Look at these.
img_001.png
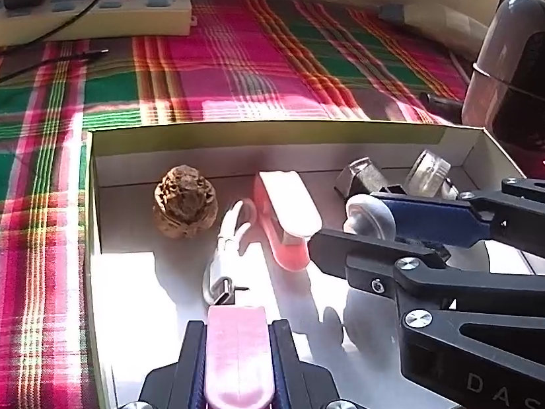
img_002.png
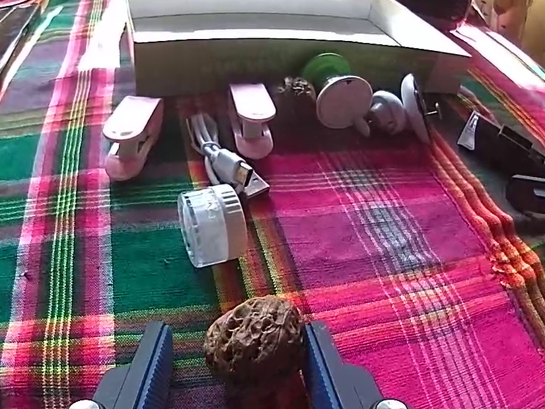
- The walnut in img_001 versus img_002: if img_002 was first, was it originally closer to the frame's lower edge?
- yes
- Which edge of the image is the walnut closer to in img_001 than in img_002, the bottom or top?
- top
